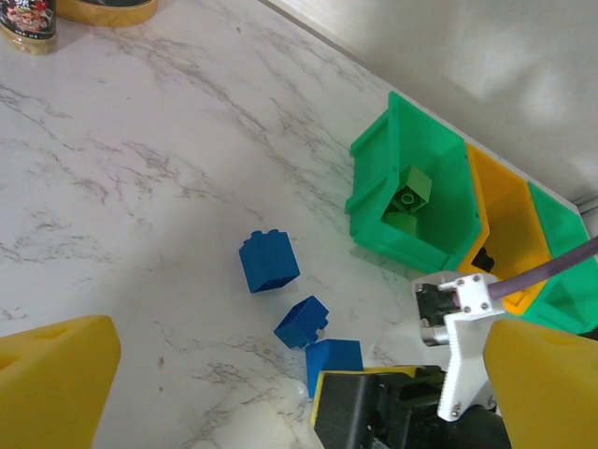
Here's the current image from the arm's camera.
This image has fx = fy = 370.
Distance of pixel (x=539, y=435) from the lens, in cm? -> That's 7.8cm.
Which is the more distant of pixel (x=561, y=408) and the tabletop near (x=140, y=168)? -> The tabletop near (x=140, y=168) is more distant.
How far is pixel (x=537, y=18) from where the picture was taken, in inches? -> Around 20.2in.
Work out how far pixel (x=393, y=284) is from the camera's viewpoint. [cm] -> The camera is 38.5cm from pixel (x=393, y=284).
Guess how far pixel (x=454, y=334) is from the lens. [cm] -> Maybe 18.4cm.
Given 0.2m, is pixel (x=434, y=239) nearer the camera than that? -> no
